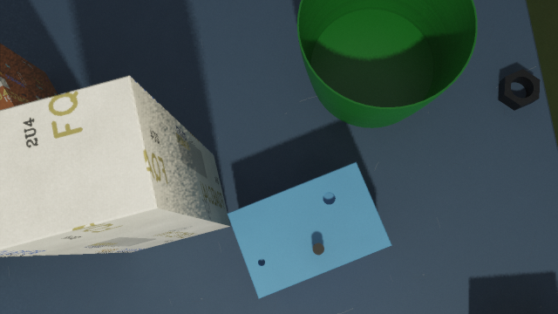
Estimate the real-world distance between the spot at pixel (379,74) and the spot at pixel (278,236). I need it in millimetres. 158
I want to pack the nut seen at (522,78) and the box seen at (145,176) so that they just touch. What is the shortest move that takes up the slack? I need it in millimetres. 228
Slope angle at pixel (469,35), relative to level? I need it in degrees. 87
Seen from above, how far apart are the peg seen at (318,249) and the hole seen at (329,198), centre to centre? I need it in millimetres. 33
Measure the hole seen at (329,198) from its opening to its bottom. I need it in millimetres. 6
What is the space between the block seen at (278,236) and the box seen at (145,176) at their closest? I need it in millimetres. 9
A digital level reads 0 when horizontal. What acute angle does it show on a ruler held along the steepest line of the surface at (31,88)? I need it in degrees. 90
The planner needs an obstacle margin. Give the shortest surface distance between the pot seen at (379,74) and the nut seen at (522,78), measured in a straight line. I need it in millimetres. 51
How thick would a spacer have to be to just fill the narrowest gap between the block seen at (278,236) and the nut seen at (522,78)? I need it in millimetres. 132
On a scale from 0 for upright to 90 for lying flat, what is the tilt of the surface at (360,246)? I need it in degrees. 90
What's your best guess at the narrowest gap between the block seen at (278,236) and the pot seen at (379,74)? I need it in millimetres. 32
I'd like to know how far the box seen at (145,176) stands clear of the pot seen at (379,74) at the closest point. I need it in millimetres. 87
